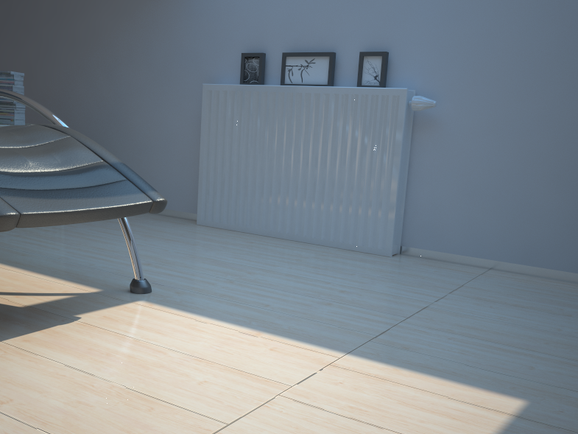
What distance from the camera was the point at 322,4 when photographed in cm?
339

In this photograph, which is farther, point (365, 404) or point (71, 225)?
point (71, 225)

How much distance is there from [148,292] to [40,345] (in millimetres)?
595

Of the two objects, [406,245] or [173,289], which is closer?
[173,289]

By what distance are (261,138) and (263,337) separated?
1.82 meters

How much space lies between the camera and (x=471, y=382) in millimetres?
1616

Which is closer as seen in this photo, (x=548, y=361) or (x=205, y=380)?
(x=205, y=380)

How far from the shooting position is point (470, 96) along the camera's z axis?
3.05 m

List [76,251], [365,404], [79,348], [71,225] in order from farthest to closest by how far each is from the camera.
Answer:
[71,225] > [76,251] > [79,348] > [365,404]

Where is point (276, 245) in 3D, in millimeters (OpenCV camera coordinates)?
(-64, 142, 3297)

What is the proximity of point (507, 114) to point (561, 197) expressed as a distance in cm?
43

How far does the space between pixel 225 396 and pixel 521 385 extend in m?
0.74

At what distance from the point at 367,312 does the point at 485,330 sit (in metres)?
0.37

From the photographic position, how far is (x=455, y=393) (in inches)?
60.4

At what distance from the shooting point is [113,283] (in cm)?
232

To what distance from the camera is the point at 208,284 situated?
7.89ft

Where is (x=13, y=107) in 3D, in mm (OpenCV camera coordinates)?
(-1530, -610, 3589)

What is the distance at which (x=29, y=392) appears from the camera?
1.36 m

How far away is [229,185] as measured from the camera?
363 cm

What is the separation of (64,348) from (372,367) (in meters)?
0.79

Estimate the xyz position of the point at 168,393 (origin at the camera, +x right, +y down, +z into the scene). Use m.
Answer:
(-0.26, 0.39, 1.41)

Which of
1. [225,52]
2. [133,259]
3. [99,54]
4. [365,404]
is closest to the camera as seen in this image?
[365,404]

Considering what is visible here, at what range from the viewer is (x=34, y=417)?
1.25 meters
